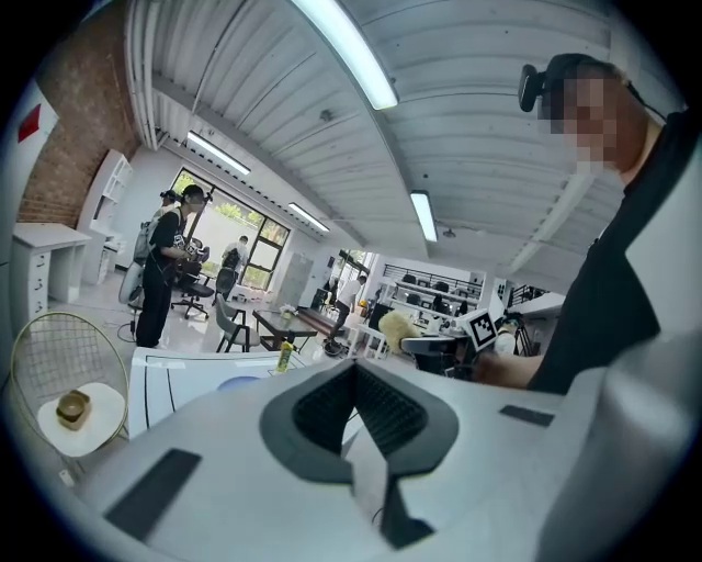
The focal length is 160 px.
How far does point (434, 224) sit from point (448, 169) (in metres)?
0.776

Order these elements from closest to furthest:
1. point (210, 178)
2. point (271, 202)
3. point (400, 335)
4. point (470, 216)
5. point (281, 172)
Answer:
point (400, 335)
point (470, 216)
point (281, 172)
point (210, 178)
point (271, 202)

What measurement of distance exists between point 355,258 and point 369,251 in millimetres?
405

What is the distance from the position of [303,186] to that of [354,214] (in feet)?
3.973

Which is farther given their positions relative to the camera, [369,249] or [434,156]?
[369,249]

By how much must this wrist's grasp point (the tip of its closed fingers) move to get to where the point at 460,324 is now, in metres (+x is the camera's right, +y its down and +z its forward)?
(0.203, 0.033, 0.177)

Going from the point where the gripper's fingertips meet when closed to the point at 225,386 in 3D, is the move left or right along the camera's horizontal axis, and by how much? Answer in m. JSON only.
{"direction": "left", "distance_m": 0.418}

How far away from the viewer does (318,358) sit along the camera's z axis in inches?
105.22

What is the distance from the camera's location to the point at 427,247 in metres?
3.313

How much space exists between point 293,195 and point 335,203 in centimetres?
104.3

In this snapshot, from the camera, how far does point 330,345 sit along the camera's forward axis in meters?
3.189

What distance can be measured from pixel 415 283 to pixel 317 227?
2.885 metres

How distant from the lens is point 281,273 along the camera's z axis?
4263 mm

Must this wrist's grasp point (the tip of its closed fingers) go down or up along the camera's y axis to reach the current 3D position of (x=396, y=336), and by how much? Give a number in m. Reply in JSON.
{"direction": "down", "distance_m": 0.057}

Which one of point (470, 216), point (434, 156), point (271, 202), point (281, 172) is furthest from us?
point (271, 202)

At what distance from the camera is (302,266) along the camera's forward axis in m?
4.464

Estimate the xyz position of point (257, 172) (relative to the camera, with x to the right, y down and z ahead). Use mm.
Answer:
(-1941, -2196, 2769)

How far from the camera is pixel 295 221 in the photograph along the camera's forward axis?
175.22 inches

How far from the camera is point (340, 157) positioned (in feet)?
6.325

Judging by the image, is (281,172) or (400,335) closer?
(400,335)

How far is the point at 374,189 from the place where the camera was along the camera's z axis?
2.392 metres

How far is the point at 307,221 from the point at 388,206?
241.3 centimetres

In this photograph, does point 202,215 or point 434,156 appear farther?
point 202,215

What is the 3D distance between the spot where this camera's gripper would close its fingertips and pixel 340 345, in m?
3.476

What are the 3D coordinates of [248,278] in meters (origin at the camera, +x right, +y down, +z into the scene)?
(-2.759, -0.054, 3.990)

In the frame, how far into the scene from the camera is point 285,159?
2.237 meters

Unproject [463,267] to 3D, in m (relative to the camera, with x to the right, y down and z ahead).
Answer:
(2.512, -0.295, 3.346)
